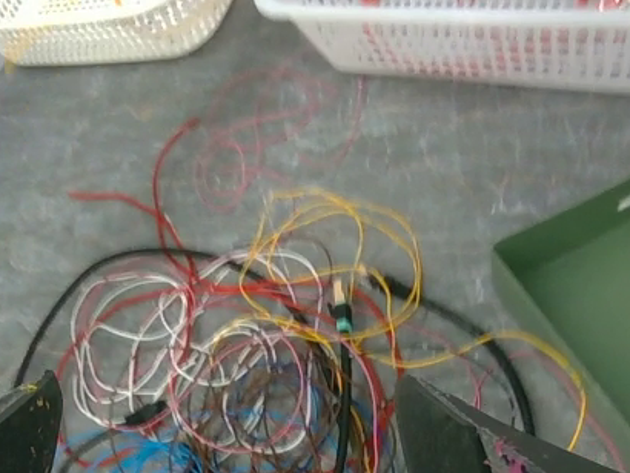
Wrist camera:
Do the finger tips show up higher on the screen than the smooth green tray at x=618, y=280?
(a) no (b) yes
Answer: (a) no
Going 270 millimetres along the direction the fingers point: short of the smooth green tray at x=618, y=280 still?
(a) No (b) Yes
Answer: (a) No
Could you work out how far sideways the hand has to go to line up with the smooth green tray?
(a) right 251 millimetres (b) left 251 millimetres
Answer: (a) right 251 millimetres
